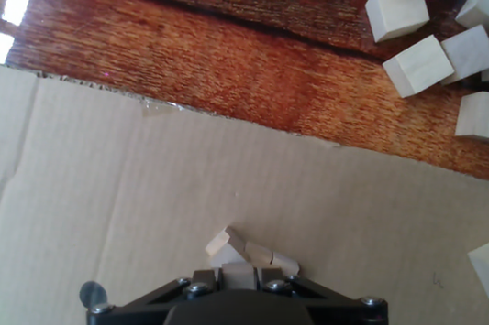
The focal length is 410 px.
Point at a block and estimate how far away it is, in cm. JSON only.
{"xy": [420, 65], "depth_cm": 28.4}
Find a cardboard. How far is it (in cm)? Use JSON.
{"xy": [105, 186], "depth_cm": 31.7}
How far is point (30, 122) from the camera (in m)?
0.318
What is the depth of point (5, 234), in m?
0.320
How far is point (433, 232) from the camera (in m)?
0.312
